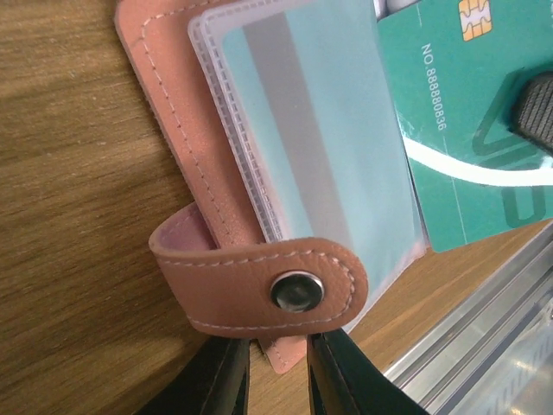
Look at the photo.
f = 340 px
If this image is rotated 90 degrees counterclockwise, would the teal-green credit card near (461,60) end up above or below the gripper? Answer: Above
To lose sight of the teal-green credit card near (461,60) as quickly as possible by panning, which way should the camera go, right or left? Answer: Left
